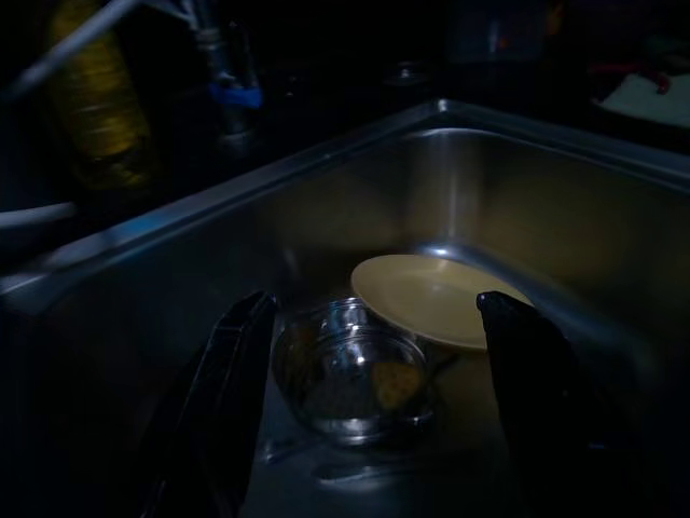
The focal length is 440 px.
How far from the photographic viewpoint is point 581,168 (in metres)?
0.426

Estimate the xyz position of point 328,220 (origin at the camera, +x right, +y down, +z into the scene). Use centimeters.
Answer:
(-1.8, -4.0, 50.6)

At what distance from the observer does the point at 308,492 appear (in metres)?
0.394

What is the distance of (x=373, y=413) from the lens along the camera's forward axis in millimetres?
438

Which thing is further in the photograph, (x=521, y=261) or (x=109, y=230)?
(x=521, y=261)

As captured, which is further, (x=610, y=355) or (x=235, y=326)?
(x=610, y=355)

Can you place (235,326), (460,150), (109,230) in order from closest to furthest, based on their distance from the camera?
(235,326), (109,230), (460,150)

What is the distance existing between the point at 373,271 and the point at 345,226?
0.219 feet

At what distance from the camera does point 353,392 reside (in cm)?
46.5

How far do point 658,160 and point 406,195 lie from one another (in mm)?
257

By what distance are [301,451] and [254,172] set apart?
283 millimetres

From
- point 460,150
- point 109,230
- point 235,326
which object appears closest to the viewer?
point 235,326

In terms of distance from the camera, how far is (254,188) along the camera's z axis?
17.68 inches

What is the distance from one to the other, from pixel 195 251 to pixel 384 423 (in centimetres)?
24.3

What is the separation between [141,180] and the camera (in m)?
0.434

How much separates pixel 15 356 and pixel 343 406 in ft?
0.937

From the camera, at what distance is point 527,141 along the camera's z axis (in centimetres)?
46.9

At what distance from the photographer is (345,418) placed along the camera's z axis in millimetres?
439

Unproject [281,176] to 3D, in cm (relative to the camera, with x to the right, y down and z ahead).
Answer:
(-6.5, -8.3, 46.1)

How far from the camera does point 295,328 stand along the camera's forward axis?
0.483m

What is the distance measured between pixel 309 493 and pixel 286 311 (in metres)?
0.199

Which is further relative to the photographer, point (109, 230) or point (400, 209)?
point (400, 209)

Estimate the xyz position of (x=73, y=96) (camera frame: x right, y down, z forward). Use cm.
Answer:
(-23.6, -13.9, 38.0)
